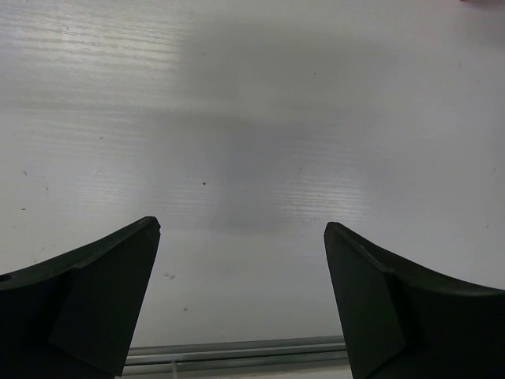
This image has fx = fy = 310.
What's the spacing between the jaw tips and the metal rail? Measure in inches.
9 inches.

